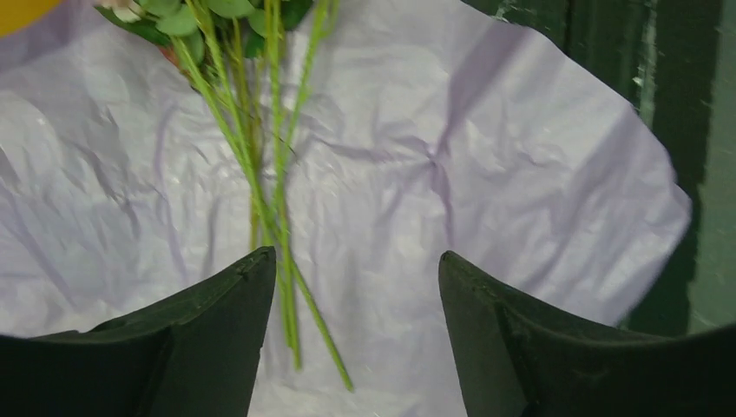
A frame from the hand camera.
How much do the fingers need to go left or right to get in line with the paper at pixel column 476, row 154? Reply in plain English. 8.7 cm right.
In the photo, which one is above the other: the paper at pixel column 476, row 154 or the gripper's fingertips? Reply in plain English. In the photo, the paper at pixel column 476, row 154 is above the gripper's fingertips.
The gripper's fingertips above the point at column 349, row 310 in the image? Yes.
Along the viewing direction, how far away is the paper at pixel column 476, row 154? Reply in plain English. Maybe 27.5 cm.
